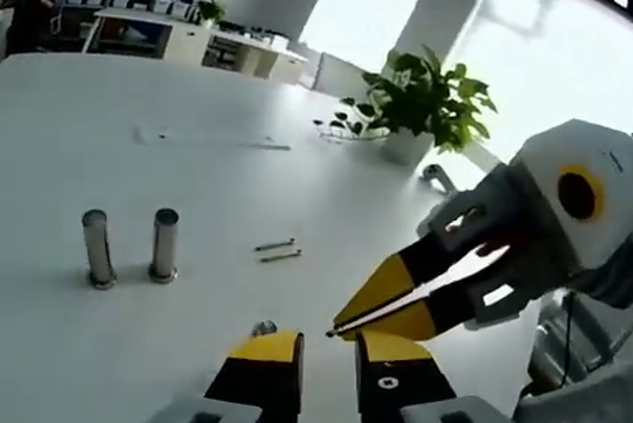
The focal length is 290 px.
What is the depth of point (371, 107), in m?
0.755
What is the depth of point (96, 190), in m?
0.245
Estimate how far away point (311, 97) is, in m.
1.106
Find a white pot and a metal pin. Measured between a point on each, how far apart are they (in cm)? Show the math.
White pot: at (405, 149), depth: about 81.6 cm
Metal pin: at (101, 274), depth: about 16.9 cm
Difference across the image: about 46.2 cm
Depth difference = 81.6 - 16.9 = 64.7 cm
Straight-line distance = sqrt(difference across the image^2 + depth difference^2) = sqrt(46.2^2 + 64.7^2) = 79.5 cm
